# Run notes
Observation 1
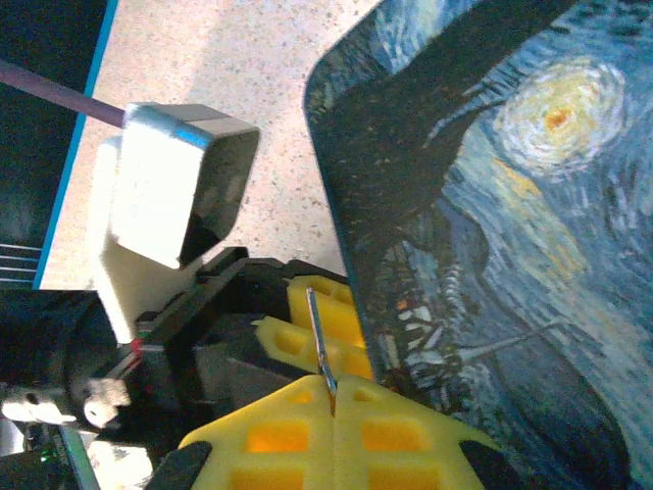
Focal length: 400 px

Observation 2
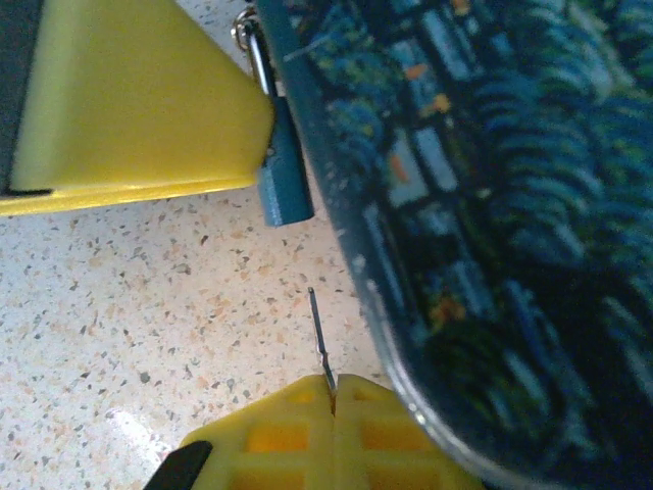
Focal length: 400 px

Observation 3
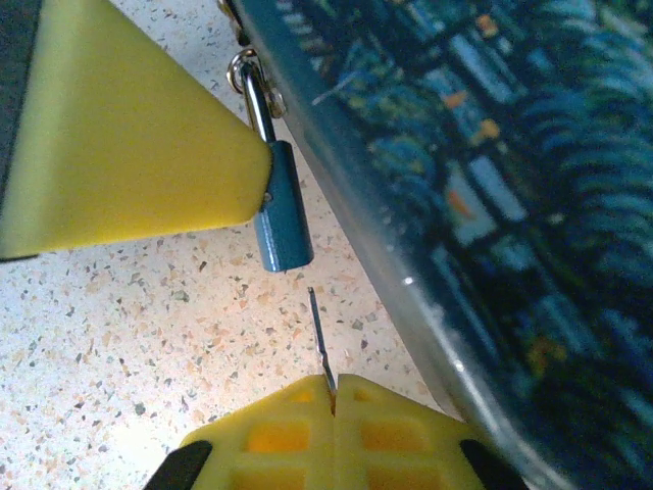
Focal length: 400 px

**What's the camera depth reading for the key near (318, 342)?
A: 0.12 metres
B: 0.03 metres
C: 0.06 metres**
A

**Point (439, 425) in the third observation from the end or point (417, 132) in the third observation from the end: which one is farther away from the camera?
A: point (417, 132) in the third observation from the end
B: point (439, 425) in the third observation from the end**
A

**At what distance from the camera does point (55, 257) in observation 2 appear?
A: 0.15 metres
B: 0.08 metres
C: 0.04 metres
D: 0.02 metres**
A

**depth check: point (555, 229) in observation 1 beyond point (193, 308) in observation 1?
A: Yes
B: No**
B

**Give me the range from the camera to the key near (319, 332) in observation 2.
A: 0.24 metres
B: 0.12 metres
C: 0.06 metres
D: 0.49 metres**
B

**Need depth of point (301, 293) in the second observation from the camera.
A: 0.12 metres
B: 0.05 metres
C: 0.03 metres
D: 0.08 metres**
A

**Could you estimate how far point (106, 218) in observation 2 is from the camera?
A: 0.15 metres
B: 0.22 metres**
A

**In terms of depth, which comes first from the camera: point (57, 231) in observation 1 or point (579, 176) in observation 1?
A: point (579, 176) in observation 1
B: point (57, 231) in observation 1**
A

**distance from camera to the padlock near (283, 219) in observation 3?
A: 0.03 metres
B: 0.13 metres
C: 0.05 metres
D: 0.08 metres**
D

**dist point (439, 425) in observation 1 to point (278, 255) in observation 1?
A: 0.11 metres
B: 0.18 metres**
B

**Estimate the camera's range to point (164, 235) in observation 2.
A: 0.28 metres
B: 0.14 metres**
B

